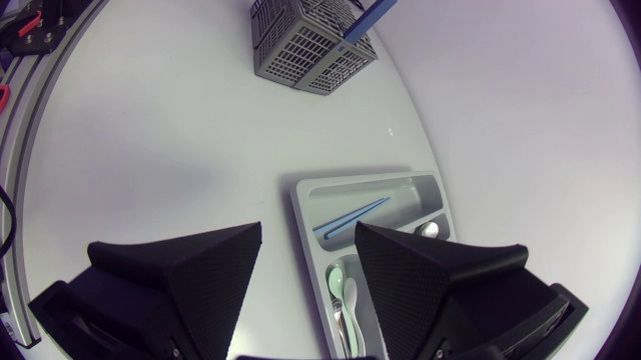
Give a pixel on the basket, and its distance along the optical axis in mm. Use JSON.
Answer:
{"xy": [304, 45], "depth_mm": 263}

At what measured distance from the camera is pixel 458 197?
59.8 centimetres

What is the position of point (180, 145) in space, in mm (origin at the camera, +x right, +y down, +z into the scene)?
(-132, -24, 204)

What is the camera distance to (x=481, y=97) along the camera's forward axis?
21.14 inches

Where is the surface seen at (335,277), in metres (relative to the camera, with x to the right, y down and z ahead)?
(0.029, 0.131, 0.252)

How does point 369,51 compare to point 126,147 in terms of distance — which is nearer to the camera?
point 126,147

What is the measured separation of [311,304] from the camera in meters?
0.227

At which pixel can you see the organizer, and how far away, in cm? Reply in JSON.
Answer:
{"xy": [299, 204], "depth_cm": 23.1}

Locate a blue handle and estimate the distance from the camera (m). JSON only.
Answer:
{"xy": [365, 18], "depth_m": 0.232}

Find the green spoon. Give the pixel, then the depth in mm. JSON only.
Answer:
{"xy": [337, 290], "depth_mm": 248}

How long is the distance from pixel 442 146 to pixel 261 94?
60.6cm

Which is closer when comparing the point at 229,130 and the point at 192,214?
the point at 192,214

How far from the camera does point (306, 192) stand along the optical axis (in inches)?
9.48

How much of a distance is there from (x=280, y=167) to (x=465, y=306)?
251 mm

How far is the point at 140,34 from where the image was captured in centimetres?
20.0

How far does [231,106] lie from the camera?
0.260m

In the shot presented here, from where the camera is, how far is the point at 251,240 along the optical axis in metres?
0.103

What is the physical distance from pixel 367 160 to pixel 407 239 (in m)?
0.329

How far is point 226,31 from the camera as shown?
11.78 inches

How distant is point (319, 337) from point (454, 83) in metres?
0.776

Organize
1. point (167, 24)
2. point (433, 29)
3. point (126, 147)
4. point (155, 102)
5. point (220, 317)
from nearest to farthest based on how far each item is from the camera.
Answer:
point (220, 317)
point (126, 147)
point (155, 102)
point (167, 24)
point (433, 29)
